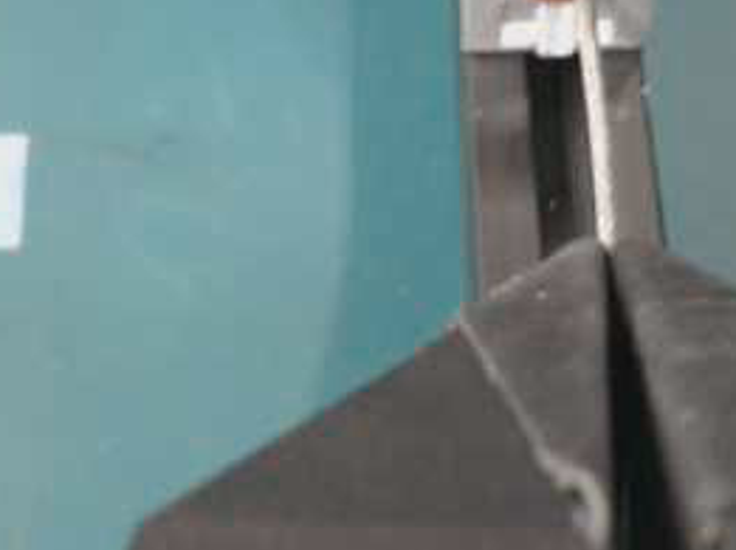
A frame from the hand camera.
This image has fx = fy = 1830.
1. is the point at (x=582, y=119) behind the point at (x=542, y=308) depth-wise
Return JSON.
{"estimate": true}
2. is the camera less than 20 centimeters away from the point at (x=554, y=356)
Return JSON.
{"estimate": true}
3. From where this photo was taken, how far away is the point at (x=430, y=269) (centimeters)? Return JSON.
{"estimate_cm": 22.6}
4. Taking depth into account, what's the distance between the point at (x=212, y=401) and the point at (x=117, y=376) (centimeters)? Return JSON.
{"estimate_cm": 1.2}
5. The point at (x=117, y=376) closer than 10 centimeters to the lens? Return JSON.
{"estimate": false}
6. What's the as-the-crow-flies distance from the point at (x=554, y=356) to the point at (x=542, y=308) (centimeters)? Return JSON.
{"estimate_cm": 1.4}
